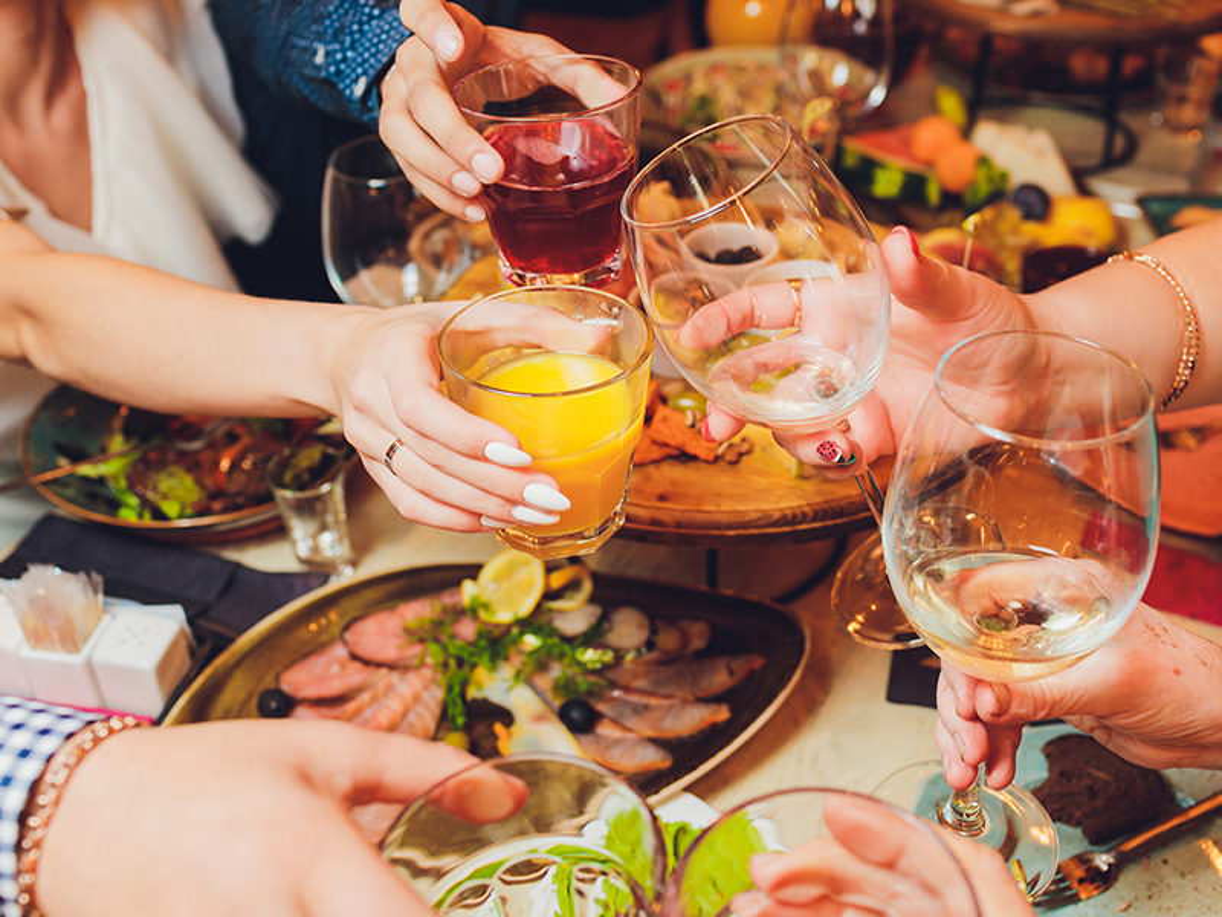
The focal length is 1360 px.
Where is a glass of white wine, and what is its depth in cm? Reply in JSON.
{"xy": [1031, 546], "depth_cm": 48.8}
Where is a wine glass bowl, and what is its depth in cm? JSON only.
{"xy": [792, 304], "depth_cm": 54.5}
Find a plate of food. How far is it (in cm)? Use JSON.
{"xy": [523, 667], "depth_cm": 67.2}
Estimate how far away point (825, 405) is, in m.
0.541
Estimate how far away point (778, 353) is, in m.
0.555
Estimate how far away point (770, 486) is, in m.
0.672
